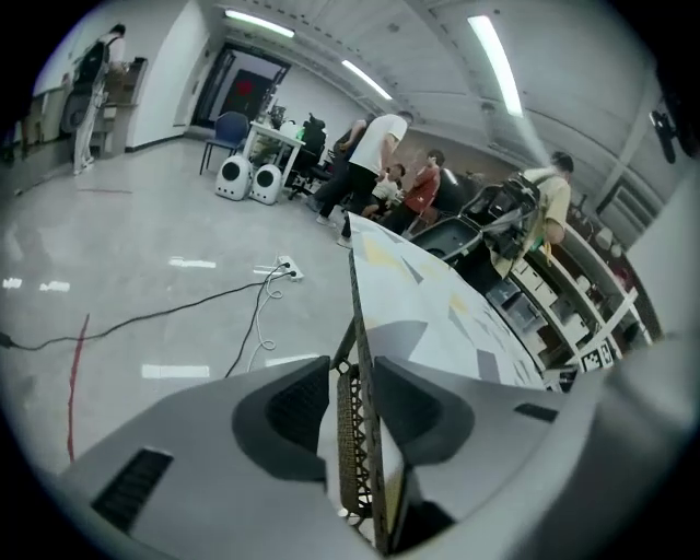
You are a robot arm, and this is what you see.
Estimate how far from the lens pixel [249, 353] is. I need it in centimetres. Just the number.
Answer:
59.6
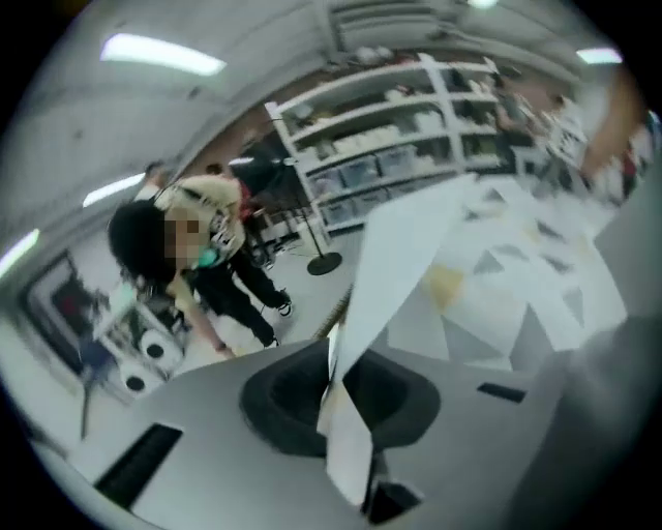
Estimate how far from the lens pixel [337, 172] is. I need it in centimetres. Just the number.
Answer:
175.4
